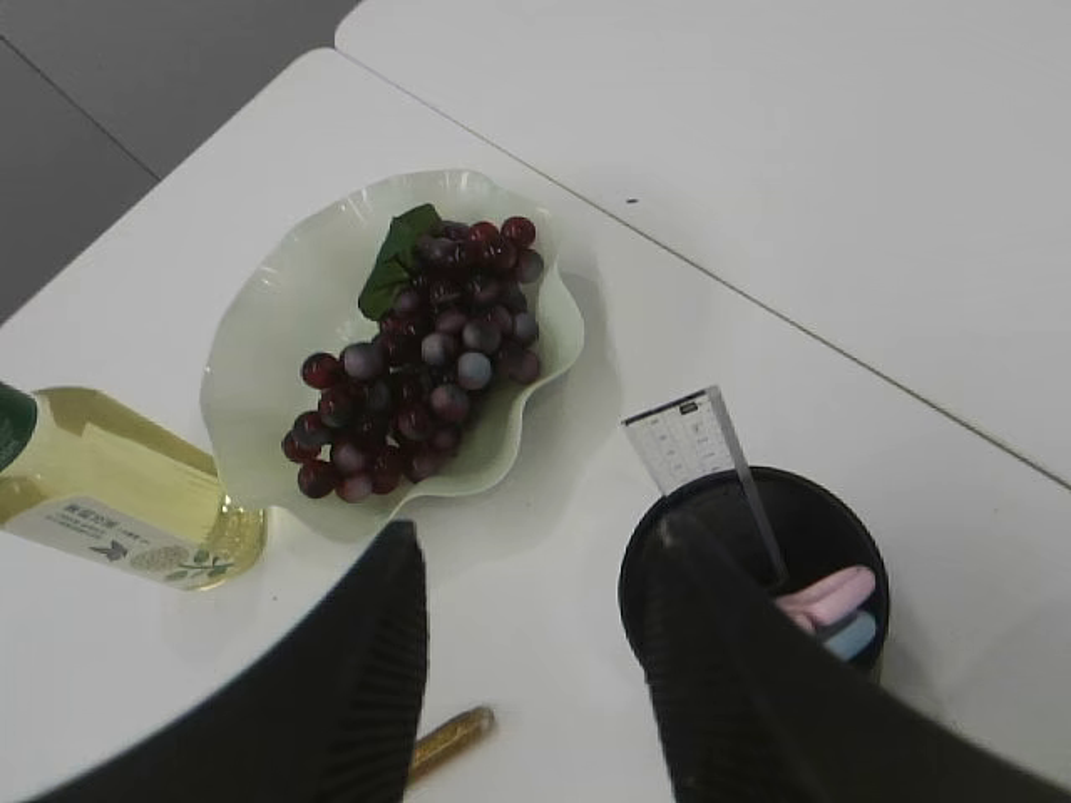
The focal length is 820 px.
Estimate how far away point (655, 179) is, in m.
0.492
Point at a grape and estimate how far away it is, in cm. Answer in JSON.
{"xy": [420, 358], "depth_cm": 41.2}
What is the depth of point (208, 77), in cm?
112.1
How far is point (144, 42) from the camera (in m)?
1.049
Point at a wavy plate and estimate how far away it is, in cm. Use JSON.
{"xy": [270, 320], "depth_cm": 48.5}
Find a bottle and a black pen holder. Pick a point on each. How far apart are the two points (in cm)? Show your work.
Bottle: at (117, 492), depth ≈ 37.4 cm
Black pen holder: at (845, 511), depth ≈ 26.6 cm
Difference in the image plane ≈ 29.0 cm
Depth difference = 37.4 - 26.6 = 10.8 cm
Straight-line distance = sqrt(difference in the image plane^2 + depth difference^2) = sqrt(29.0^2 + 10.8^2) = 30.9 cm
